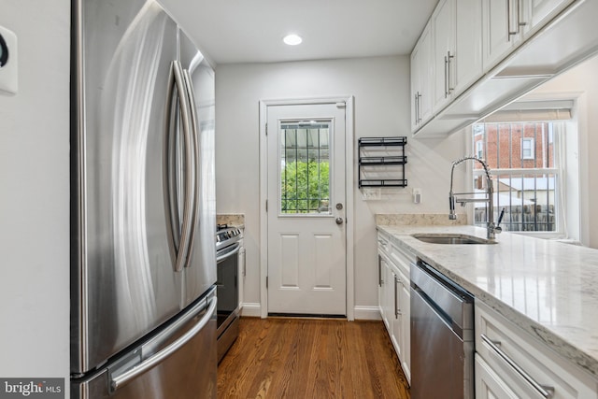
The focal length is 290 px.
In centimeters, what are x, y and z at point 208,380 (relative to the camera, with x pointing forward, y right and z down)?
(129, -40, 80)

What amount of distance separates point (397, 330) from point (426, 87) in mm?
1819

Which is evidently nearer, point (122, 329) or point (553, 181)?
point (122, 329)

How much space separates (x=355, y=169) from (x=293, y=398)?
1.95 meters

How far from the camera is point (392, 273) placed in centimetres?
212

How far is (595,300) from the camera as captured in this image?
731 millimetres

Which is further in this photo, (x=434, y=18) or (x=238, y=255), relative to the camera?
(x=238, y=255)

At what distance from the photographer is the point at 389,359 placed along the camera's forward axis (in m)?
2.12

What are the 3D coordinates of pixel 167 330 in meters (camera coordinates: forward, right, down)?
(0.98, -0.44, 0.44)

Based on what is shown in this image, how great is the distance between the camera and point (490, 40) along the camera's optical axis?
1349 mm

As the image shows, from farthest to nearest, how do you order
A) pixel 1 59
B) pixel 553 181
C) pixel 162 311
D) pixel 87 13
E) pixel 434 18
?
pixel 553 181 → pixel 434 18 → pixel 162 311 → pixel 87 13 → pixel 1 59

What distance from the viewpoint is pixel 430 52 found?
2.19 metres

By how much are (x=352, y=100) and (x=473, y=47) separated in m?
1.42

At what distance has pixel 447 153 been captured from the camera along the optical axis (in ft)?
9.05

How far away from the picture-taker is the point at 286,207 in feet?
9.69

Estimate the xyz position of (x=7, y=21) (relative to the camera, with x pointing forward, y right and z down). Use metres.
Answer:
(0.58, -0.58, -0.35)

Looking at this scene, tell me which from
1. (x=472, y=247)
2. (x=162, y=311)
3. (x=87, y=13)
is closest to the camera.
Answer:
(x=87, y=13)

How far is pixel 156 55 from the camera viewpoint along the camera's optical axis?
934 mm

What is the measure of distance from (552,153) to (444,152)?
82 cm

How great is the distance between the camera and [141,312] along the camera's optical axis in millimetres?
849

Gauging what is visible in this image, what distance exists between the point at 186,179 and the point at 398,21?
85.6 inches

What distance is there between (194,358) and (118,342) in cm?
46

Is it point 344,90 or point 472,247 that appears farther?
point 344,90
